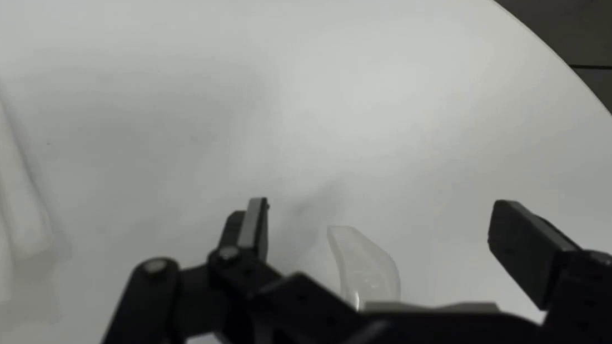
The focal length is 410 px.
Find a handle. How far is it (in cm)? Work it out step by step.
Position in the image: (371, 272)
Opposite edges: (338, 271), (391, 257)
Size in the image = √((391 − 338)² + (271 − 257)²) = 55 px
Physical size ≈ 3.8 cm
Distance = focal length × physical size ÷ size in the image = 410 × 3.8 ÷ 55 = 28.3 cm
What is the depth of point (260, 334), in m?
0.097
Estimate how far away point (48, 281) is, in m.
0.247
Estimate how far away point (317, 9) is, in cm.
27.7
